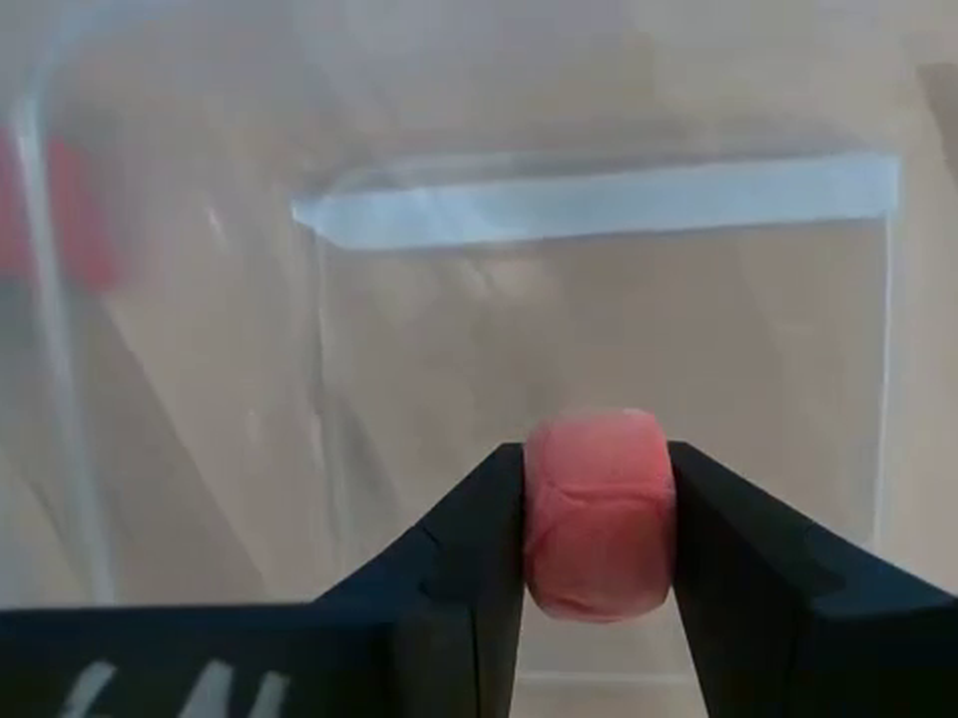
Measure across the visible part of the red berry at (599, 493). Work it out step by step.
True size ≈ 2.9 cm
Edges: (599, 413), (599, 621)
Size in the image = 621 − 413 = 208 px
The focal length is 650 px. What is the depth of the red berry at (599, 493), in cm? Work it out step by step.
Distance = focal length × true size / size in the image = 650 × 2.9 / 208 = 9.1 cm
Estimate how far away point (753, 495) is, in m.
0.085
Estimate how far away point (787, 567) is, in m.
0.066
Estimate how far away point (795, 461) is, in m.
0.136
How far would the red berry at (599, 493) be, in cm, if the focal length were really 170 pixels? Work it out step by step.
Distance = focal length × true size / size in the image = 170 × 2.9 / 208 = 2.4 cm
